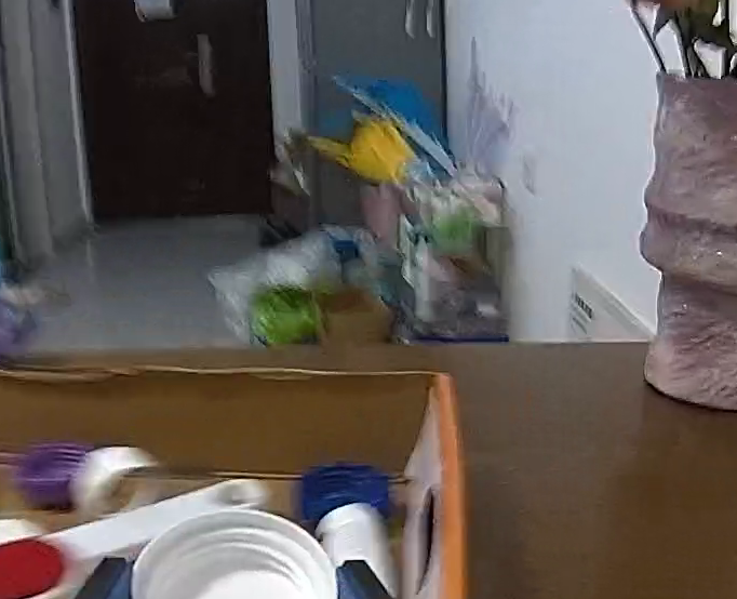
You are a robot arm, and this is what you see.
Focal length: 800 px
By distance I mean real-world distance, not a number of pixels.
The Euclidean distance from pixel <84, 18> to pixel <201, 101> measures 0.89m.
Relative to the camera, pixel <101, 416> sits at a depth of 0.46m.
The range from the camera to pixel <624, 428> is 0.54m.
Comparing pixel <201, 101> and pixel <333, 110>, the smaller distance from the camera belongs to pixel <333, 110>.
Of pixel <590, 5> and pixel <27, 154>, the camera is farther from pixel <27, 154>.
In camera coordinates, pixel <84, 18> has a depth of 4.47m.
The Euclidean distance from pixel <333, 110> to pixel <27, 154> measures 1.86m.
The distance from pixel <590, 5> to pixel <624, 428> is 1.12m.
